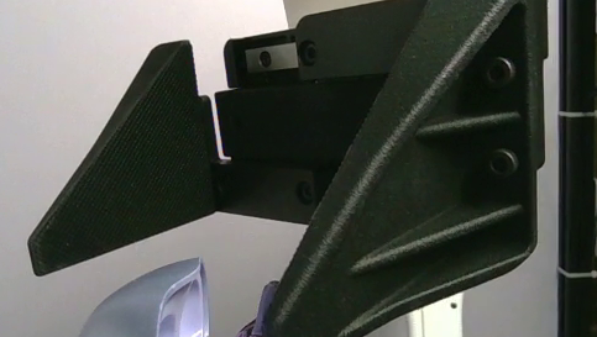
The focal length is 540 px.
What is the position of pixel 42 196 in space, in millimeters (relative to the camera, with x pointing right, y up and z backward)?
(-348, -39, -711)

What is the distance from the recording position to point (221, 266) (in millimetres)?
730

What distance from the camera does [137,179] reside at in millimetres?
157

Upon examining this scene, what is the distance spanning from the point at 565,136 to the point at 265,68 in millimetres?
598

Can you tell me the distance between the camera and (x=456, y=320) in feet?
1.56

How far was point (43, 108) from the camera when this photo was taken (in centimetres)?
69.2

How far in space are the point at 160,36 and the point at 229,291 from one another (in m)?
0.35

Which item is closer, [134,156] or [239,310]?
[134,156]

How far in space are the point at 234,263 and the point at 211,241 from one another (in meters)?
0.04

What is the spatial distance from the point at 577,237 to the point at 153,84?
66.8cm

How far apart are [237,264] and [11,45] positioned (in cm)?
41.5

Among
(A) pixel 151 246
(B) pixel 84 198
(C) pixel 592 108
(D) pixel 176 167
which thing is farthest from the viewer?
(A) pixel 151 246

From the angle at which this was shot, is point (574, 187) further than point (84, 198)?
Yes

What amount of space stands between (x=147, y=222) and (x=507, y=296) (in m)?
0.68

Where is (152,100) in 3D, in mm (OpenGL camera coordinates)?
(-46, 21, -166)

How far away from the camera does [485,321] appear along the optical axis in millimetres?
739

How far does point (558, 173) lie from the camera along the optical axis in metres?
0.70

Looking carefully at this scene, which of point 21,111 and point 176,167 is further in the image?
point 21,111

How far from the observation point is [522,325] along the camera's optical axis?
739mm

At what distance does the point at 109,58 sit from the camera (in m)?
0.68

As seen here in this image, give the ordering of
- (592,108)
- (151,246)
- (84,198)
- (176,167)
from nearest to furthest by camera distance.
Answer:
1. (84,198)
2. (176,167)
3. (592,108)
4. (151,246)

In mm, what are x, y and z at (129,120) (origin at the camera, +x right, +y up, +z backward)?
(-51, 14, -158)

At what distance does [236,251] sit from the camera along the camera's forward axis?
0.73 metres
